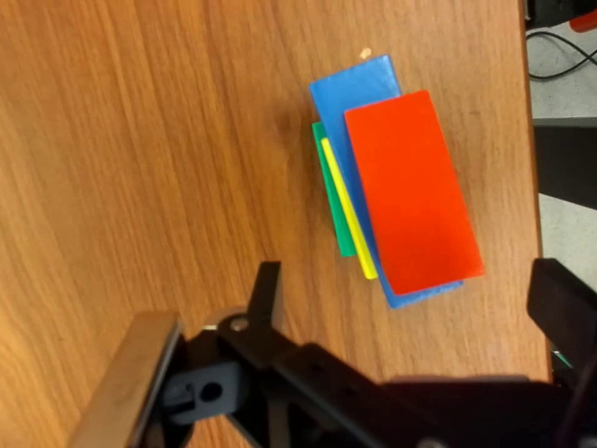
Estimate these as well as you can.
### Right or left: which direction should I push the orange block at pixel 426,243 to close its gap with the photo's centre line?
left

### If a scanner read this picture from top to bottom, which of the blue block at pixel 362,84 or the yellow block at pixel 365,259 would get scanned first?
the blue block

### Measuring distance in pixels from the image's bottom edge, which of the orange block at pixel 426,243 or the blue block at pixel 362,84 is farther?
the blue block

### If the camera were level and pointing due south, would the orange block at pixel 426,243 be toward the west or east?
west

